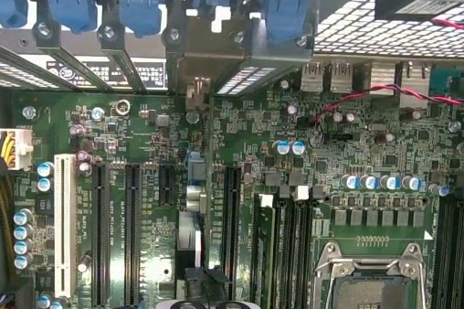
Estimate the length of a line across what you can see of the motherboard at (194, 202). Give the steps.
Physical span ≈ 27.4 cm
Endpoints: (15, 195), (439, 213)
Apparent span = √((439 − 15)² + (213 − 195)²) = 424 px
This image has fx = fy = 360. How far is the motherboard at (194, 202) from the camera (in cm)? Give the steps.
Depth = focal length × physical span ÷ apparent span = 360 × 27.4 ÷ 424 = 23.3 cm
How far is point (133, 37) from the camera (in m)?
0.11
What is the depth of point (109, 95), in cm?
22.1
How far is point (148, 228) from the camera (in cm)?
22.8
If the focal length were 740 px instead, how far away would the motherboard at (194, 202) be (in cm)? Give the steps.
Depth = focal length × physical span ÷ apparent span = 740 × 27.4 ÷ 424 = 47.8 cm
